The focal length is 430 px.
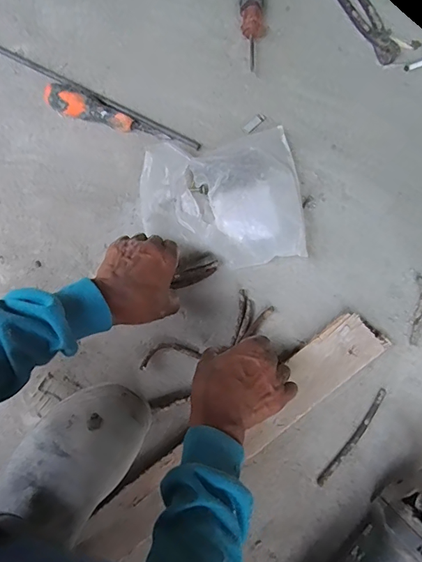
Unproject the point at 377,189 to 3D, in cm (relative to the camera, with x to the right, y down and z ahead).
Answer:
(21.6, -11.9, 55.3)

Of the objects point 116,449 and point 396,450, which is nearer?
point 116,449

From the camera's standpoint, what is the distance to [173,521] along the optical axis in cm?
32.4

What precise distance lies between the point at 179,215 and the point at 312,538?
406 millimetres

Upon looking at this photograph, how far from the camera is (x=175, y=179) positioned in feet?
1.740

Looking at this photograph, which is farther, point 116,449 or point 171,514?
point 116,449

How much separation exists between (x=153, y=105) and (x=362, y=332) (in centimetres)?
39.4

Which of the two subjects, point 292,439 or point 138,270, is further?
point 292,439

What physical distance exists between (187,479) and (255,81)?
486mm

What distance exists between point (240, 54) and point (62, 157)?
27.8 centimetres

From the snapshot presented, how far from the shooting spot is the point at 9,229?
54.0cm

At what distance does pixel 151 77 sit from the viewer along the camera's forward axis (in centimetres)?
57.1

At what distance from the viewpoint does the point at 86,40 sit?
0.574 m

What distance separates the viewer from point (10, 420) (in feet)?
1.675

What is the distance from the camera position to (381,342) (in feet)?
1.662

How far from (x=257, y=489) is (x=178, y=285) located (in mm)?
249

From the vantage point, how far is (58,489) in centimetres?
44.7

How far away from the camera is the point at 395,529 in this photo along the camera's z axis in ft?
1.423

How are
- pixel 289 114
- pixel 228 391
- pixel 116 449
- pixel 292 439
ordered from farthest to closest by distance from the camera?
pixel 289 114, pixel 292 439, pixel 116 449, pixel 228 391

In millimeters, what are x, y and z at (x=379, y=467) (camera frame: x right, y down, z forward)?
(193, 213, 503)

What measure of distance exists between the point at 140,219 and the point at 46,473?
297 millimetres

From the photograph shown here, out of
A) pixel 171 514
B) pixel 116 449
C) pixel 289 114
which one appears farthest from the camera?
pixel 289 114

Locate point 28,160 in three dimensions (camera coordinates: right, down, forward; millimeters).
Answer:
(-236, -156, 554)
